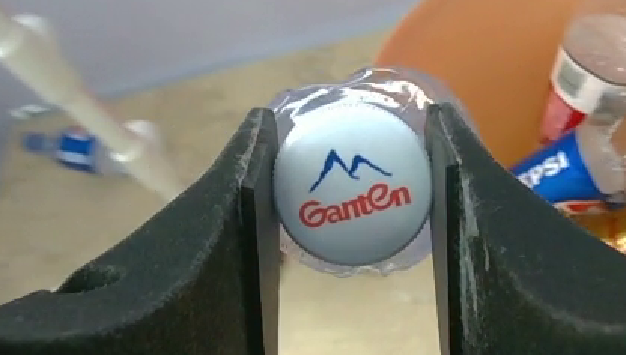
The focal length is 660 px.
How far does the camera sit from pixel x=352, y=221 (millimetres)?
124
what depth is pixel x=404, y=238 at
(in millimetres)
124
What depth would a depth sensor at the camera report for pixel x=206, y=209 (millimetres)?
92
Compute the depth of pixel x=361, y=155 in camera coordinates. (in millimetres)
122
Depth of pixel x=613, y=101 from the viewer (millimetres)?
400
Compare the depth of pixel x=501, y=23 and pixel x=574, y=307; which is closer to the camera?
pixel x=574, y=307
